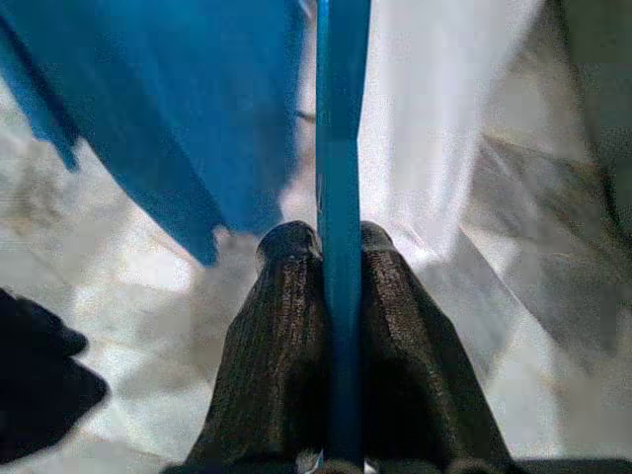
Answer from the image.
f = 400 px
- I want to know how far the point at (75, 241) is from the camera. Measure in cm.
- 88 centimetres
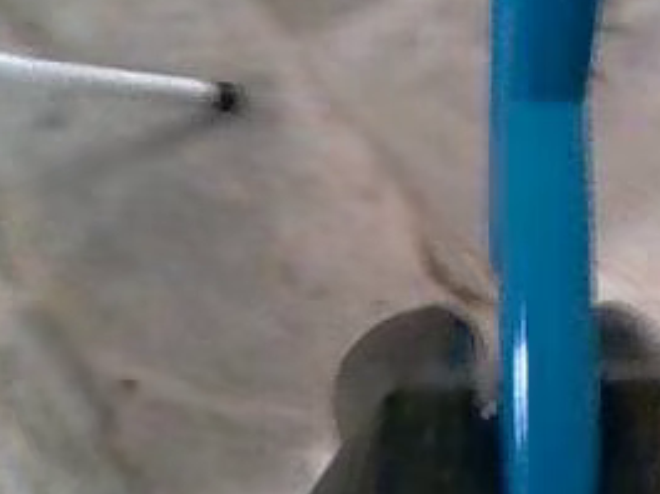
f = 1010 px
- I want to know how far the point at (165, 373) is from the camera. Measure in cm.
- 85 centimetres
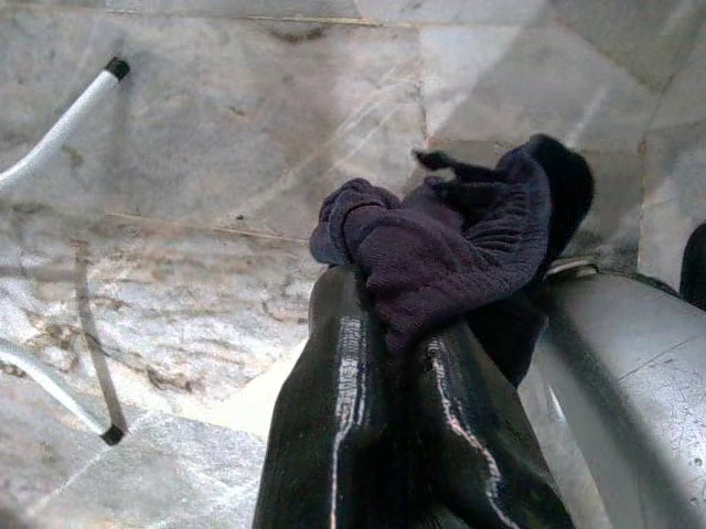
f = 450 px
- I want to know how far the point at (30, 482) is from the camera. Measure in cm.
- 80 centimetres
